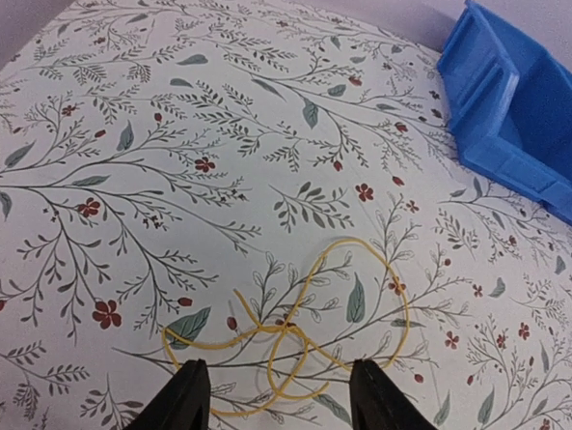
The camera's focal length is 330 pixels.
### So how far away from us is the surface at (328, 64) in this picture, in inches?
13.5 inches

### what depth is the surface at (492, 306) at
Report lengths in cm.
23.6 centimeters

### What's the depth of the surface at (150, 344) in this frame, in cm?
17.0 centimeters

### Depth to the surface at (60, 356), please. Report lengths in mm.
150 millimeters

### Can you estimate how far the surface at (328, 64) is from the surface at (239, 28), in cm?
11.4 centimeters

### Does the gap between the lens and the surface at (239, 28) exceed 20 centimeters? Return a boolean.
true

